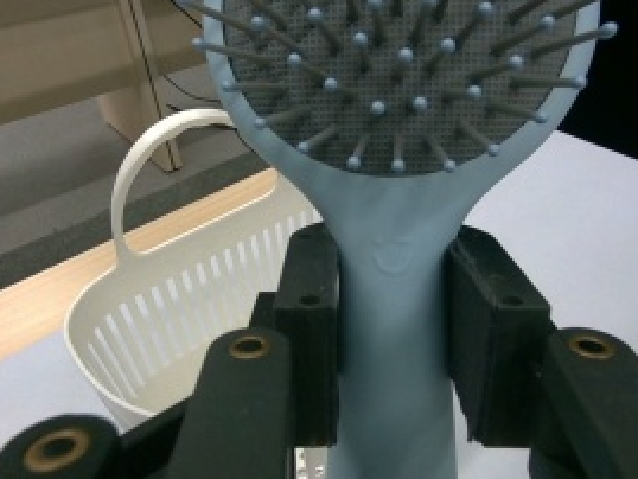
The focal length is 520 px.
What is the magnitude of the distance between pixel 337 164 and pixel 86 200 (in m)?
1.791

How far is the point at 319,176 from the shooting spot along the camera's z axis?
9.0 cm

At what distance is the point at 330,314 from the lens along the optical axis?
0.251ft

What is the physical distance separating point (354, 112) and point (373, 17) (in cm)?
1.5

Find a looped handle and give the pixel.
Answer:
(155, 157)

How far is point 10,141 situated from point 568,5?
93.42 inches

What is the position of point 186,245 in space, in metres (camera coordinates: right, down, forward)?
(-0.064, 0.003, 0.255)

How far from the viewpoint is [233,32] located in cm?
8.5

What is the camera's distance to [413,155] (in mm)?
86

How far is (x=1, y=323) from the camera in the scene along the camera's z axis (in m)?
0.386

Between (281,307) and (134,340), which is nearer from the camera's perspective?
(281,307)

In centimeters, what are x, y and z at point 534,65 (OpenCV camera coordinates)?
(3.5, -2.8, 8.1)

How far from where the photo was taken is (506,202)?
440 mm

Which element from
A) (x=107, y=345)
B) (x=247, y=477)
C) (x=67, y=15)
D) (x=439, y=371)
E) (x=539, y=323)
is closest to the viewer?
(x=247, y=477)

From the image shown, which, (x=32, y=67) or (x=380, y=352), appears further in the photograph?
(x=32, y=67)

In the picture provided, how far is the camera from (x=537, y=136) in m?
0.085

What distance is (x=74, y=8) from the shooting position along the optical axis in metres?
1.400

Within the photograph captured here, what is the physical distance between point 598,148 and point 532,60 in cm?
48.6
